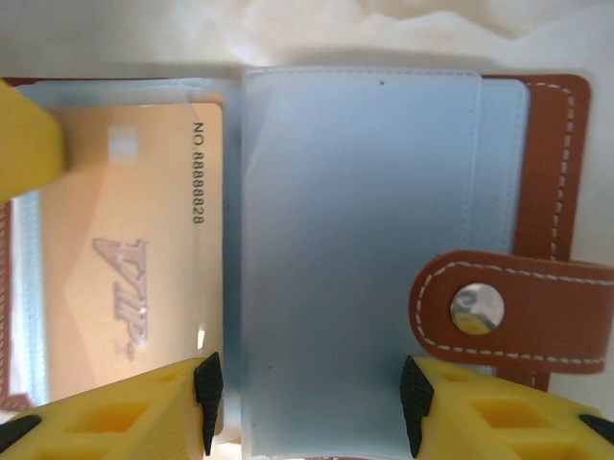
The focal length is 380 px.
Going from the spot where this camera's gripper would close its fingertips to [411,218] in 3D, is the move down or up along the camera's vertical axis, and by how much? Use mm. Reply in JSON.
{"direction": "up", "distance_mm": 39}

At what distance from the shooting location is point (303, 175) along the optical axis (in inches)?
3.54

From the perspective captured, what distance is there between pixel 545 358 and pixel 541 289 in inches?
0.69

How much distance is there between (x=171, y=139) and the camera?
0.09 m

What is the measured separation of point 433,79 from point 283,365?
0.08m

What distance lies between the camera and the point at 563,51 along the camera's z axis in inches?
3.30

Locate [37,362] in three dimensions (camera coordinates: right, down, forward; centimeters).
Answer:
(-8.0, 3.8, 11.0)

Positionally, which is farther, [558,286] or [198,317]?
[198,317]

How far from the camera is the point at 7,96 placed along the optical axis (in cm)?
7.8

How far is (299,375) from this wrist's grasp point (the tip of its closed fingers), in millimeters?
3

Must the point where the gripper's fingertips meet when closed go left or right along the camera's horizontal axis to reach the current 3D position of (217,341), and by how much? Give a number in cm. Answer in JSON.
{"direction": "left", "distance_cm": 2.4}

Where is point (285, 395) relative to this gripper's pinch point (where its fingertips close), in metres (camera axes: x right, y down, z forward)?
(-0.006, 0.006, 0.003)

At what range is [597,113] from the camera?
84 mm

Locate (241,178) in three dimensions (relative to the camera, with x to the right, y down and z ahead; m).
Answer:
(-0.016, -0.013, 0.092)

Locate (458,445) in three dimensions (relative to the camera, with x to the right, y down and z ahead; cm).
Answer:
(2.5, 3.5, 6.1)

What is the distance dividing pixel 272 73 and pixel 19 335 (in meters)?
0.10

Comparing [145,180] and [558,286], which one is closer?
[558,286]

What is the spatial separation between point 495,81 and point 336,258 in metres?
0.06

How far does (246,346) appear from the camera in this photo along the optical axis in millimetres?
95

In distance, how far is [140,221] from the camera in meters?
0.10

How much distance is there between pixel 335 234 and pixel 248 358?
0.126 ft

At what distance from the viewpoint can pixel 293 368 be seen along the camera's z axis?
0.10 metres

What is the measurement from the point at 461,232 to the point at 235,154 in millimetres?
58

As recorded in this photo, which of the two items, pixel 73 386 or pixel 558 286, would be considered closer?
pixel 558 286

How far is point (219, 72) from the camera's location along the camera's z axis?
0.10 meters
